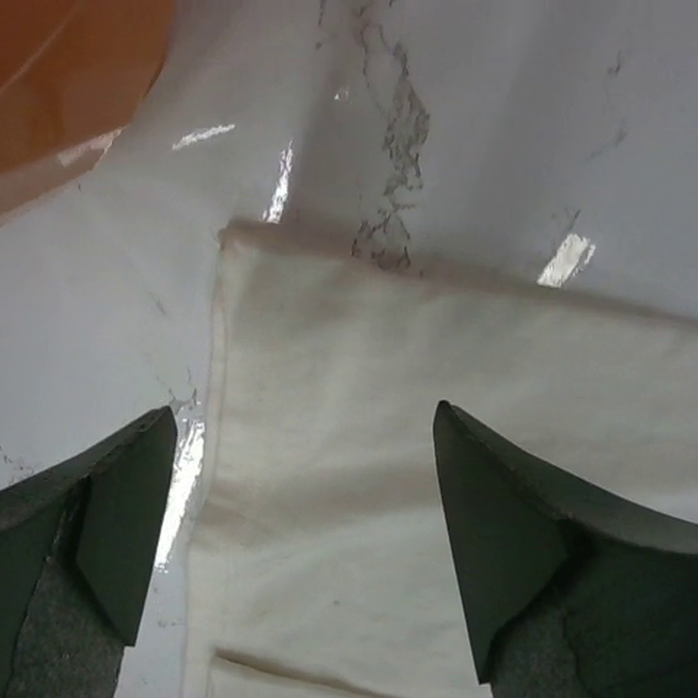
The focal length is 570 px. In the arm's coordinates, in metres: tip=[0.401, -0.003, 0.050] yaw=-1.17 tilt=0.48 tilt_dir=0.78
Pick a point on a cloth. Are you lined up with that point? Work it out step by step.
Cloth: pixel (323, 585)
Spot straight below the gripper: (324, 362)
Offset right in the image ≈ -0.001 m
Offset up in the image ≈ -0.104 m
Image right, in the arm's axes = (cos(yaw), sin(yaw)) = (cos(-1.17), sin(-1.17)) = (0.390, -0.921)
Image up, in the arm's axes = (-sin(yaw), cos(yaw)) = (0.921, 0.390)
Move = offset right × image right + offset up × image up = -0.001 × (0.390, -0.921) + (-0.104) × (0.921, 0.390) = (-0.096, -0.040) m
Goal = tip + move = (0.401, -0.003) + (-0.096, -0.040) = (0.305, -0.043) m
Length of the move = √((-0.096)² + (-0.040)²) = 0.104 m
Lined up (within 0.02 m)? 0.104 ≥ 0.02, so no
